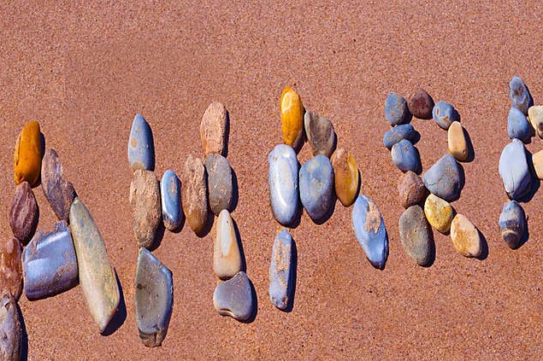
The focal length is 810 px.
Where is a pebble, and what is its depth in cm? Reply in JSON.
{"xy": [93, 265], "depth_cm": 49.8}
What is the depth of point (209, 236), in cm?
51.1
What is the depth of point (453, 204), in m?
0.516
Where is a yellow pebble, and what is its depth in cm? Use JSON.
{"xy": [28, 154], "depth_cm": 51.8}
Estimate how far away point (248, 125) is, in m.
0.534
